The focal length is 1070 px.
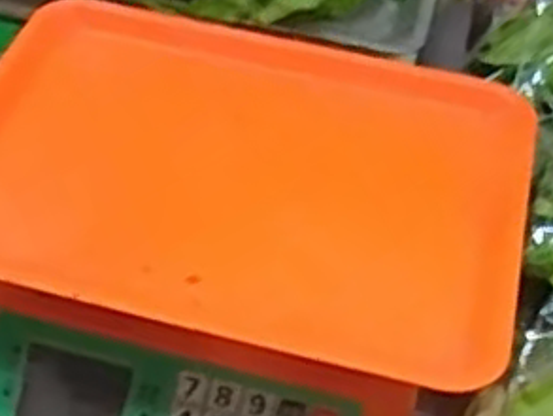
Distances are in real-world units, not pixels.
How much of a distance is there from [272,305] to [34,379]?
0.13 metres

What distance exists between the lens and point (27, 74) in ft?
1.97

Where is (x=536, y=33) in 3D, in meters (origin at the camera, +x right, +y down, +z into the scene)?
(0.182, -0.122, 0.776)

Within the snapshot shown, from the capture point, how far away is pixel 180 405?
0.52 metres

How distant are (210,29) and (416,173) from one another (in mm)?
169

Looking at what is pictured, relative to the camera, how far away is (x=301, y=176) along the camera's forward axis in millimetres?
568

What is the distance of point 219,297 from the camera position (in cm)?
51.3

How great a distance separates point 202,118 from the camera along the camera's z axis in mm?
591

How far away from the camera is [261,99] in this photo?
608 millimetres

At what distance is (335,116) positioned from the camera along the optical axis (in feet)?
1.97

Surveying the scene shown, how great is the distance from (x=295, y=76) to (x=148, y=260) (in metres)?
0.17

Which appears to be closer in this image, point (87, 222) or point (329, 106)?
point (87, 222)

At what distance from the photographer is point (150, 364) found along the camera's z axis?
522mm

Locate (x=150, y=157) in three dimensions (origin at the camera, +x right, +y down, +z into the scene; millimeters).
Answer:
(-67, -26, 564)

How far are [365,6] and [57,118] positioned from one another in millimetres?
245

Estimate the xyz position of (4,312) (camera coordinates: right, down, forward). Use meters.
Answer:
(-0.136, 0.052, 0.525)

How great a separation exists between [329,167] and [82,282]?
5.80 inches

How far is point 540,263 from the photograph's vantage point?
0.56m

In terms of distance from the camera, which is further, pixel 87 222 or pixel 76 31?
pixel 76 31

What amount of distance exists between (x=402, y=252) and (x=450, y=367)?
0.233 feet
